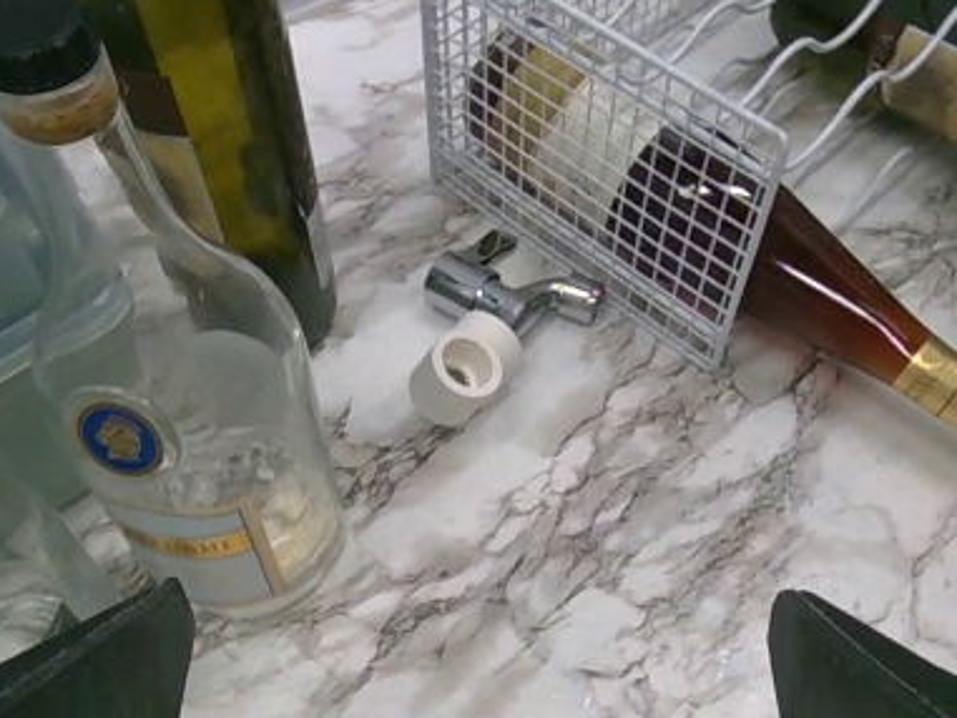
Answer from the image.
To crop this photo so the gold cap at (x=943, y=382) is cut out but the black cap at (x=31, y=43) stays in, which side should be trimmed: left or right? right
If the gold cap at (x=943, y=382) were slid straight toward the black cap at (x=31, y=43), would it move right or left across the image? left
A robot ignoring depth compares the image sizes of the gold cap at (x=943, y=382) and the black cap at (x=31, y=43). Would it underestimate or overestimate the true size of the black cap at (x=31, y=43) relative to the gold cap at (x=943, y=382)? overestimate
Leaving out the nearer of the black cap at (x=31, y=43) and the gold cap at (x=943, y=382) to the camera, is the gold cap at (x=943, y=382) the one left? yes
